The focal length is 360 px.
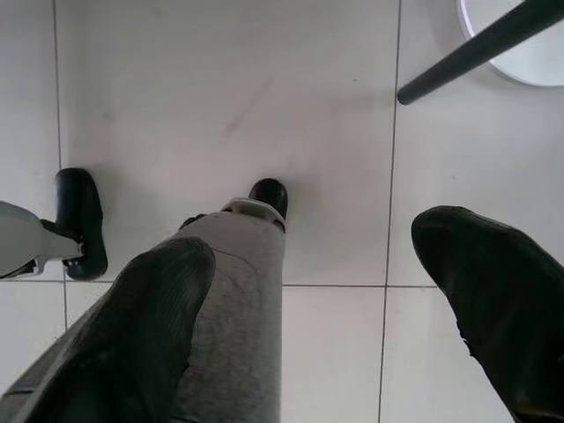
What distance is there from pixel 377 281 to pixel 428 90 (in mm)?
302

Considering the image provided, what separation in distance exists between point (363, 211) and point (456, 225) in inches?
19.50

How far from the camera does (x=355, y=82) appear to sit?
55.8 centimetres

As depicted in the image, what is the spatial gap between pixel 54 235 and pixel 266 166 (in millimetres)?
339

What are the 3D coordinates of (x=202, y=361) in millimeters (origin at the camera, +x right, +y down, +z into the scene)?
(-20, 41, 93)

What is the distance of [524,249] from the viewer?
0.230ft

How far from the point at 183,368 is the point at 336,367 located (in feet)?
1.976

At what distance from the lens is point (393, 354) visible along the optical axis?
61.9 cm

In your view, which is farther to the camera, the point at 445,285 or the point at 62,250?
the point at 62,250

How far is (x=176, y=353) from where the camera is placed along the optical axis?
0.074 m

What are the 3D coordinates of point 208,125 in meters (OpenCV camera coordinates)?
(-0.112, -0.132, 0.570)

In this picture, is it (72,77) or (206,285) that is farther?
(72,77)

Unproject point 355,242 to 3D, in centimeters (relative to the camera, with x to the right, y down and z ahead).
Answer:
(12.7, 5.8, 57.7)

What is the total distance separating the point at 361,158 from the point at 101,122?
1.391 feet

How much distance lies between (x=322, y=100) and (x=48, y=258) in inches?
18.84

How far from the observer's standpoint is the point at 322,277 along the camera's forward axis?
579 millimetres

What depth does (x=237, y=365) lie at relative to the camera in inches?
3.94

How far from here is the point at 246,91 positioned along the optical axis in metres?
0.565

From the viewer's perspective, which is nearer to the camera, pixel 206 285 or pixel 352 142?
pixel 206 285

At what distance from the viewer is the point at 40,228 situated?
49.7 centimetres

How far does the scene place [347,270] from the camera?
1.903 ft
